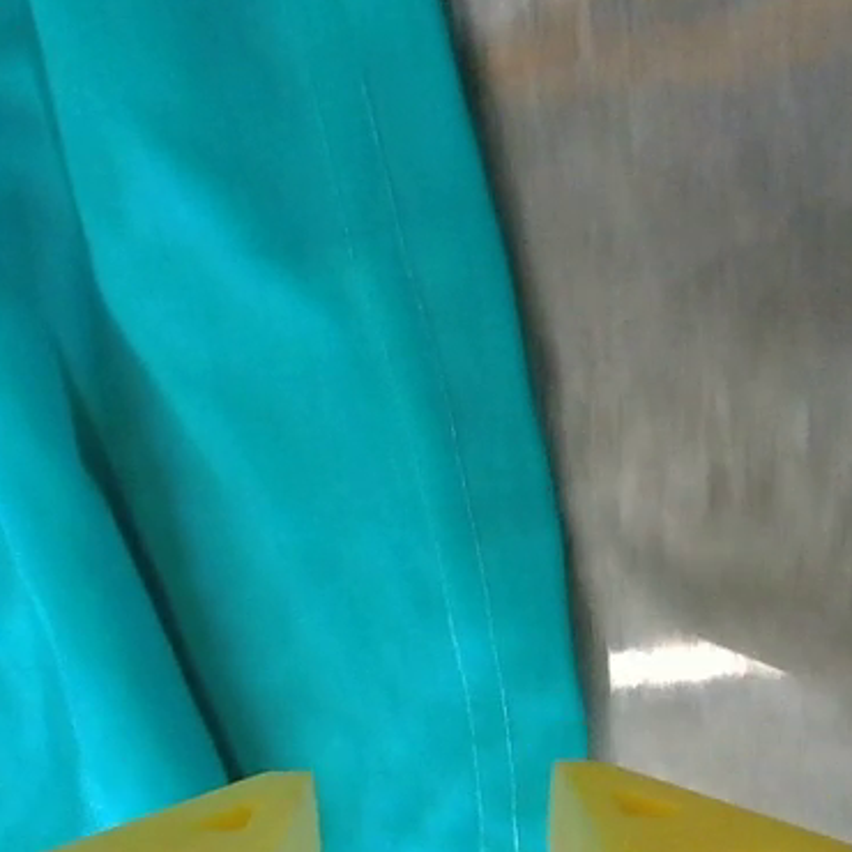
I'm trying to aim at the teal hem at (422, 606) — tell me the sideways and up/down shift.
Answer:
left: 0.1 cm / up: 0.5 cm
